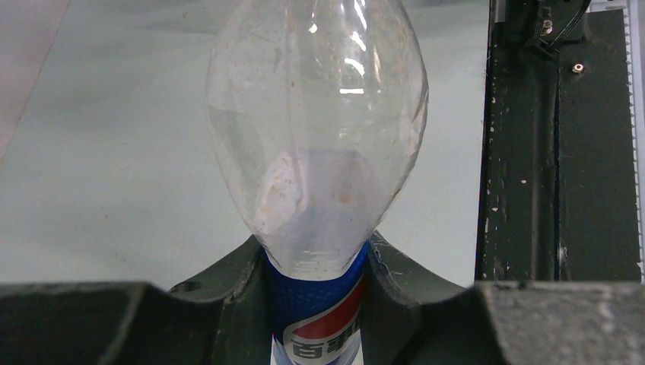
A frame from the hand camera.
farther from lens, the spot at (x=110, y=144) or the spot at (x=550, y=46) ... The spot at (x=110, y=144).
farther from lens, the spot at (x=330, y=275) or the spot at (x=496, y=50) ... The spot at (x=496, y=50).
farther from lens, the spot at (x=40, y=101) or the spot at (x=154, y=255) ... The spot at (x=40, y=101).
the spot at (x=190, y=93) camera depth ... 45.7 centimeters.
